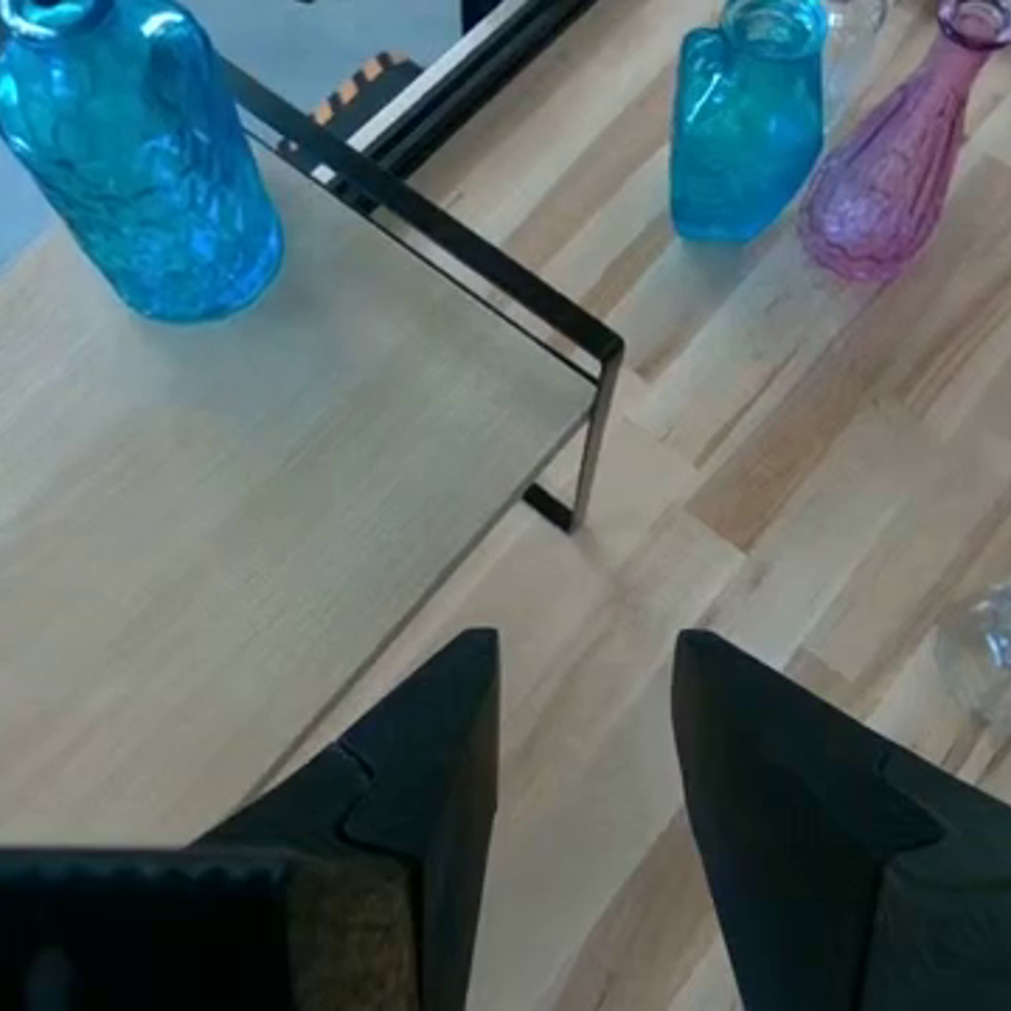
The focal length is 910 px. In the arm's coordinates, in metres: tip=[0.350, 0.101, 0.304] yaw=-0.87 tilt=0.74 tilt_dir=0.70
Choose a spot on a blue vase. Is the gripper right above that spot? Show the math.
Blue vase: pixel (108, 96)
Spot straight below the gripper: (546, 830)
Gap right in the image ~ -0.115 m
Gap up in the image ~ 0.164 m
Image right, in the arm's axes = (cos(yaw), sin(yaw)) = (cos(-0.87), sin(-0.87)) = (0.645, -0.764)
Image up, in the arm's axes = (-sin(yaw), cos(yaw)) = (0.764, 0.645)
Move = gap right * image right + gap up * image up = -0.115 * (0.645, -0.764) + 0.164 * (0.764, 0.645) = (0.051, 0.194) m
New position = tip + move = (0.350, 0.101) + (0.051, 0.194) = (0.401, 0.295) m
Length of the move = sqrt(0.051**2 + 0.194**2) = 0.201 m
Lined up (within 0.02 m)? 0.201 >= 0.02, so no
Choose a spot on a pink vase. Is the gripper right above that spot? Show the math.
Pink vase: pixel (869, 212)
Spot straight below the gripper: (546, 830)
Gap right in the image ~ 0.167 m
Gap up in the image ~ 0.292 m
Image right, in the arm's axes = (cos(yaw), sin(yaw)) = (cos(-0.87), sin(-0.87)) = (0.645, -0.764)
Image up, in the arm's axes = (-sin(yaw), cos(yaw)) = (0.764, 0.645)
Move = gap right * image right + gap up * image up = 0.167 * (0.645, -0.764) + 0.292 * (0.764, 0.645) = (0.331, 0.061) m
New position = tip + move = (0.350, 0.101) + (0.331, 0.061) = (0.681, 0.162) m
Length of the move = sqrt(0.331**2 + 0.061**2) = 0.337 m
Lined up (within 0.02 m)? 0.337 >= 0.02, so no
